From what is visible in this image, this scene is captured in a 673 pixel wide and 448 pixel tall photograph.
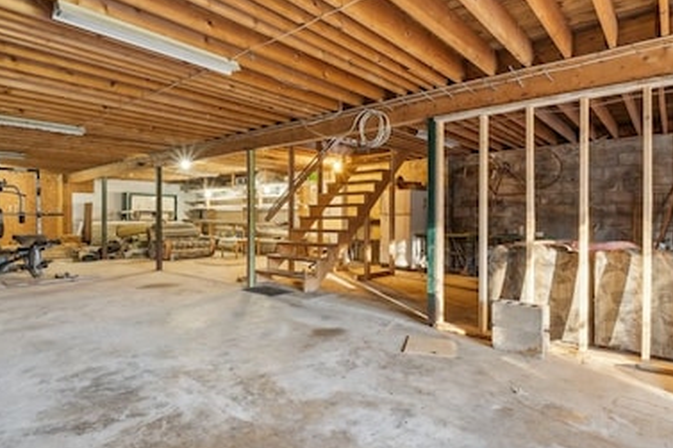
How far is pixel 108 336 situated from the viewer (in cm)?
400

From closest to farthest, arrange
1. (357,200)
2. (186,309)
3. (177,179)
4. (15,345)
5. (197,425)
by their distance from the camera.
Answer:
(197,425) → (15,345) → (186,309) → (357,200) → (177,179)

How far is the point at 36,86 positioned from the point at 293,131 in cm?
306

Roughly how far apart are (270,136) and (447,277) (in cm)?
422

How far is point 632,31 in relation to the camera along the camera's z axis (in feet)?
10.0

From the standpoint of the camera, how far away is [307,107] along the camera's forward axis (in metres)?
5.25

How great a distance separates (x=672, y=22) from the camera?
288 centimetres

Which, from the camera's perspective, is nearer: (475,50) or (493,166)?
(475,50)

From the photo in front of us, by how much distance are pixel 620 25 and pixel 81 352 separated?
5338 mm

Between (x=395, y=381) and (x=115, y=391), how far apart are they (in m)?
1.94

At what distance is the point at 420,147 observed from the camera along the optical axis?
720cm

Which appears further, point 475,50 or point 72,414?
point 475,50

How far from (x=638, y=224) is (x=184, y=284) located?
7.56 metres

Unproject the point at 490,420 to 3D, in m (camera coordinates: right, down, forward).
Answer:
(0.92, 1.16, 2.34)

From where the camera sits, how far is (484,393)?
2.69 meters

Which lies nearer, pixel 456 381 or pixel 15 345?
pixel 456 381

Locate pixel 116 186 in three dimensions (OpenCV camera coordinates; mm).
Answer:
(-7703, -1354, 14235)

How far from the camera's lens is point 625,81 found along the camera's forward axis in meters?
3.20

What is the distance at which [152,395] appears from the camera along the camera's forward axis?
106 inches

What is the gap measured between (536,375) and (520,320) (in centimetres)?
59

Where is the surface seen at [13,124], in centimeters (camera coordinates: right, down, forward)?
(-459, -144, 579)

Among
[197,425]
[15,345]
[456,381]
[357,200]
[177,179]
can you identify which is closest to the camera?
[197,425]

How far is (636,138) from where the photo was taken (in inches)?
247
